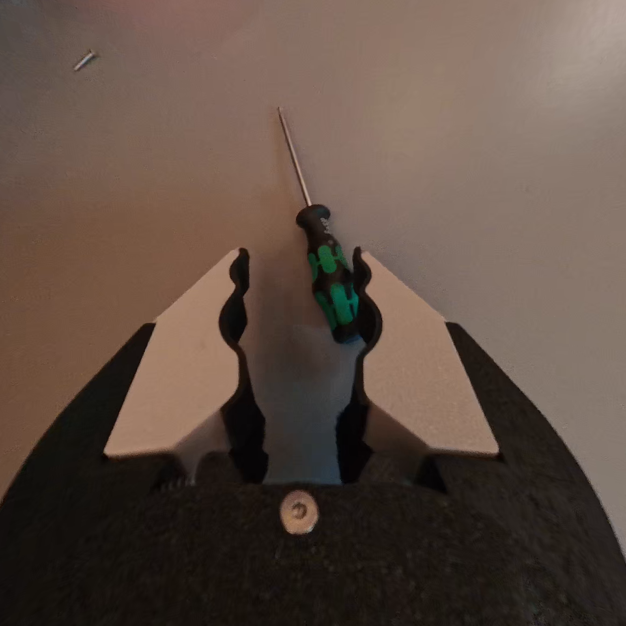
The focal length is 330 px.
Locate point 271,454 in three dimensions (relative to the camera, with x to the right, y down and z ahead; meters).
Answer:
(-0.019, 0.062, 0.151)

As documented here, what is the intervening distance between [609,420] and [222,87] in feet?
0.875

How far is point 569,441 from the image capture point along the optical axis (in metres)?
0.140

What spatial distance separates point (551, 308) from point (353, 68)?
17.4cm

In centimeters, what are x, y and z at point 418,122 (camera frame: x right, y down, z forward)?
(6.0, -10.8, 17.8)

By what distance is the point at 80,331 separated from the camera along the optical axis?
173mm

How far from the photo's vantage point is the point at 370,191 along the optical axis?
0.172m

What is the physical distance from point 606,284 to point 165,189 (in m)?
0.231

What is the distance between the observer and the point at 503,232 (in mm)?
160

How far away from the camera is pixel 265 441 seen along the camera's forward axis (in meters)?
0.152

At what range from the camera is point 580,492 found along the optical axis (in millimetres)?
59

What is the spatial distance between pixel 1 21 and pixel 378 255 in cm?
35.3

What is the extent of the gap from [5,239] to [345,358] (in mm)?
216

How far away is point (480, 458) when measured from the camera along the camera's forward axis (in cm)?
6.4

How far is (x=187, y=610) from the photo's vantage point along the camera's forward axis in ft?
0.143

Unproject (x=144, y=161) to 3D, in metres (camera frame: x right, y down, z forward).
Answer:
(-0.104, -0.095, 0.192)

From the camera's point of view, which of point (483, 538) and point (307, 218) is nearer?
point (483, 538)

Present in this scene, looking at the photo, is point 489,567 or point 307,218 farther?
point 307,218

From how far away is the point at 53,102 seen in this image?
0.210 m

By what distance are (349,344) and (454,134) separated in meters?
0.129
